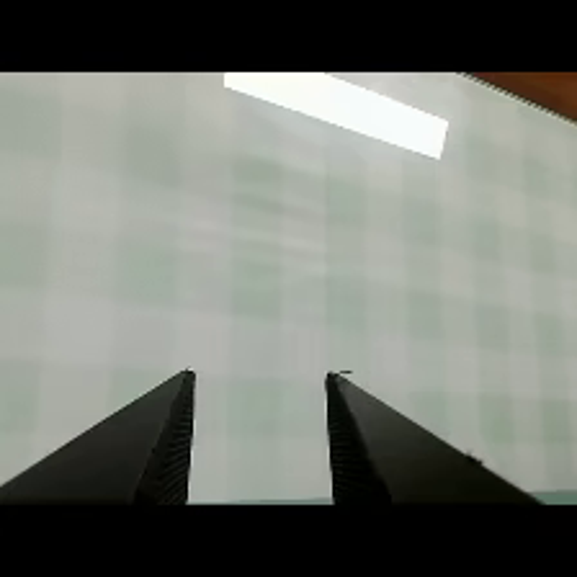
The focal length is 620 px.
<question>Give me the depth of the spot at pixel 488,99.
A: 57.6cm
B: 87.7cm</question>
<answer>A: 57.6cm</answer>
<question>Give me the depth of the spot at pixel 477,364.
A: 50.9cm
B: 25.2cm
C: 208.2cm
D: 103.0cm</question>
<answer>A: 50.9cm</answer>
<question>Does the spot at pixel 529,441 sit beyond the 20cm mark from the camera?
A: Yes
B: No</question>
<answer>A: Yes</answer>
<question>Compared to the spot at pixel 181,109, how much farther from the lens is the spot at pixel 573,248?
A: 19.1cm
B: 79.3cm
C: 38.9cm</question>
<answer>A: 19.1cm</answer>
<question>Okay, the spot at pixel 274,184 versus the spot at pixel 142,385: which one's closer to the camera?
A: the spot at pixel 274,184
B: the spot at pixel 142,385</question>
<answer>B: the spot at pixel 142,385</answer>
<question>How much is the distance from the spot at pixel 181,109 to the spot at pixel 488,99?
A: 31.6cm
B: 14.5cm</question>
<answer>A: 31.6cm</answer>
